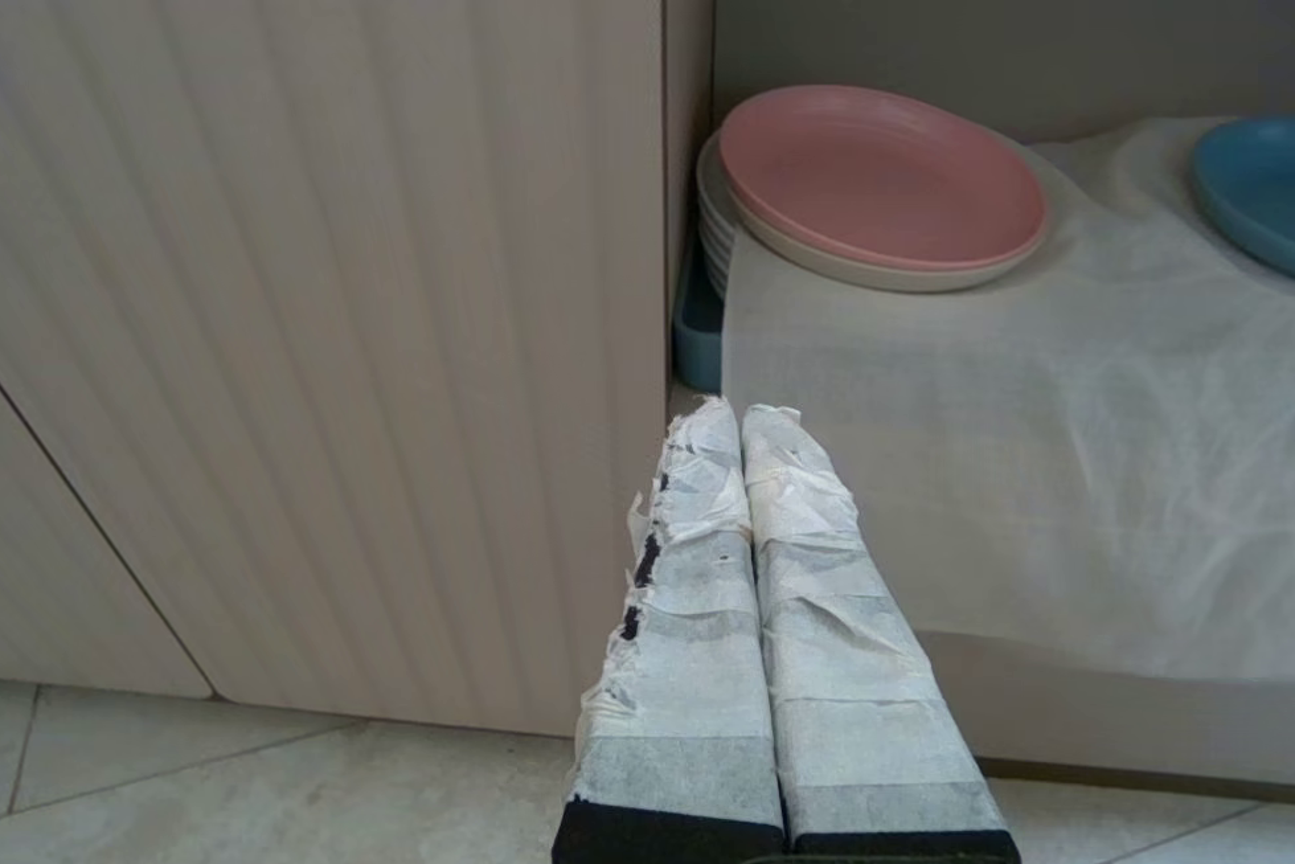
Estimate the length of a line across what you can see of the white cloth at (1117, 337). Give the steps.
True span ≈ 38.0 cm
Endpoints: (1117, 132), (1117, 670)
Span in pixels = 670 - 132 = 538 px
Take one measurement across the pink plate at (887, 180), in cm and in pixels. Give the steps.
True span ≈ 20.0 cm
Endpoints: (720, 144), (1045, 214)
Span in pixels = sqrt((1045 - 720)^2 + (214 - 144)^2) = 332 px
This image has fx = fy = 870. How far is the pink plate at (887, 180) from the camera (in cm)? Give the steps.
Depth = focal length * true span / span in pixels = 870 * 20.0 / 332 = 52.4 cm
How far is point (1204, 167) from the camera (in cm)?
55.4
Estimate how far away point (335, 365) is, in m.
0.486
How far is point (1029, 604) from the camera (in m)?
0.572
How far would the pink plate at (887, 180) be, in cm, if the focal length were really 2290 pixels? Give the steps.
Depth = focal length * true span / span in pixels = 2290 * 20.0 / 332 = 138.0 cm
